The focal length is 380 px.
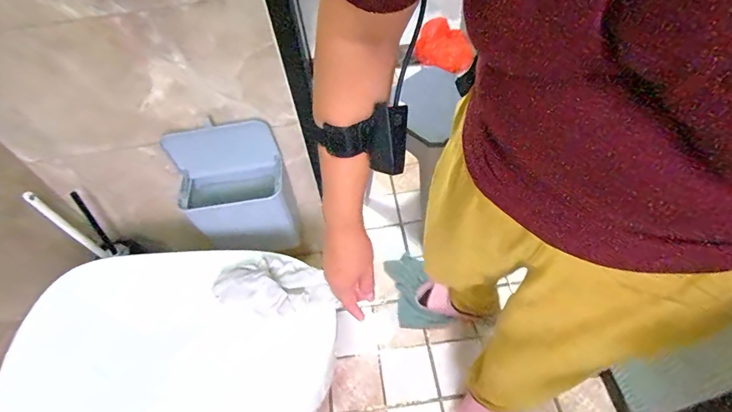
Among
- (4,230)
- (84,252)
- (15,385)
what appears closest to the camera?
(15,385)

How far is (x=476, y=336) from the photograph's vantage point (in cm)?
110.6

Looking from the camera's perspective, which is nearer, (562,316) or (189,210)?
(562,316)

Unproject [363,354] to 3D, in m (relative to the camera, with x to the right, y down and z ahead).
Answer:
(-0.007, 0.435, 1.113)

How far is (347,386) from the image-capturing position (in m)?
1.067

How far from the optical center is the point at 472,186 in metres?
0.395

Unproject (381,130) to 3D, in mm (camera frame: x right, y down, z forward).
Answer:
(16, -78, 394)

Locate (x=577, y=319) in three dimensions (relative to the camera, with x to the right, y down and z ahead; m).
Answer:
(0.225, 0.120, 0.404)

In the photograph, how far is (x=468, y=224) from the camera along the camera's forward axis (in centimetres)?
43.1

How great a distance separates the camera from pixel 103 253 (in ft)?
3.450

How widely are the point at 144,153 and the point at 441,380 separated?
0.982 m

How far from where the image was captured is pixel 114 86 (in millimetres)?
808

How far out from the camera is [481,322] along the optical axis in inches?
44.20

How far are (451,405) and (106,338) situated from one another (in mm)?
837

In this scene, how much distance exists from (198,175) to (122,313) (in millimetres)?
353

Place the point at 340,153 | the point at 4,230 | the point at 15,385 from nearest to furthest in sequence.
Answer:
the point at 340,153 → the point at 15,385 → the point at 4,230

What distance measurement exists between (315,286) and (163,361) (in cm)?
37.5

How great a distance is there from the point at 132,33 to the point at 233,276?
0.519 meters

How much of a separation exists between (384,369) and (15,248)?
95.5 cm

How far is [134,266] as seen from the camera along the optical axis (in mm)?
835

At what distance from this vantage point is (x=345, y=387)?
3.495 feet

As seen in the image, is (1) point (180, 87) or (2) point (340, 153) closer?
(2) point (340, 153)

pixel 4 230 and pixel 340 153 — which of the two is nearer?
pixel 340 153
